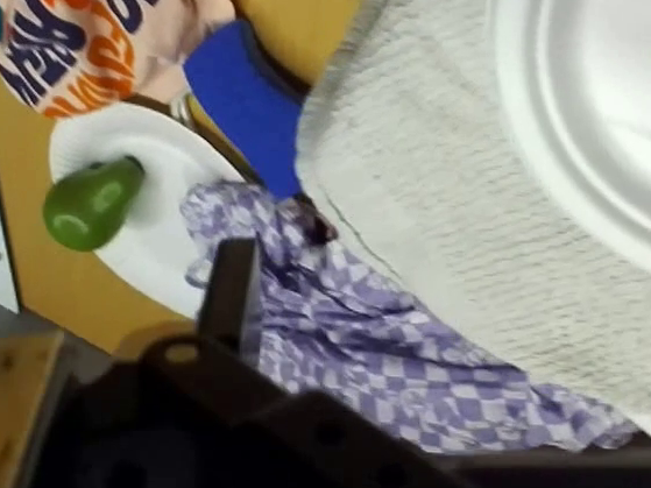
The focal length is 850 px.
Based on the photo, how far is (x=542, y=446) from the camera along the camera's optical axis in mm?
493

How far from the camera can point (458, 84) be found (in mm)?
290

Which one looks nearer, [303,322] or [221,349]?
[221,349]

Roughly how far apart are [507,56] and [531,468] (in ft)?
0.614

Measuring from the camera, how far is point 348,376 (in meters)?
0.549

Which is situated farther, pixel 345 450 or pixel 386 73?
pixel 386 73

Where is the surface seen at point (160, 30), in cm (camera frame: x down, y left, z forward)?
(-12.9, 10.0, 50.9)

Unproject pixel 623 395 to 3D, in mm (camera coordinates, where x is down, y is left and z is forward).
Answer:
(57, -113, 327)

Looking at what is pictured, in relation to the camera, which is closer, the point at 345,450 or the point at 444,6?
the point at 345,450

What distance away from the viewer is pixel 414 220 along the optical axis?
336mm

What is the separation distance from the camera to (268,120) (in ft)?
1.707

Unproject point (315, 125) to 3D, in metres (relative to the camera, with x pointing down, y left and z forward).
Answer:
(-0.049, 0.004, 0.351)

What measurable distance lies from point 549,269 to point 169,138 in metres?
0.369

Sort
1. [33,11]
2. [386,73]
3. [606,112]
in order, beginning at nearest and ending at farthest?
[606,112], [386,73], [33,11]

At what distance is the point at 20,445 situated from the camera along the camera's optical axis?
0.315 feet

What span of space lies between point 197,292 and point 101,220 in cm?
11.1

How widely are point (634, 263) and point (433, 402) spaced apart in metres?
0.241

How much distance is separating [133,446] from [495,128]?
210 millimetres

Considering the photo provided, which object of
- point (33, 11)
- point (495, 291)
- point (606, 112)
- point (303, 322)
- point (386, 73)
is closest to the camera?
point (606, 112)

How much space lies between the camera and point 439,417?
513mm

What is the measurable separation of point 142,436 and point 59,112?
0.510 meters

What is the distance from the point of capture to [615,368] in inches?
12.66

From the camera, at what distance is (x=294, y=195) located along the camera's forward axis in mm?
581
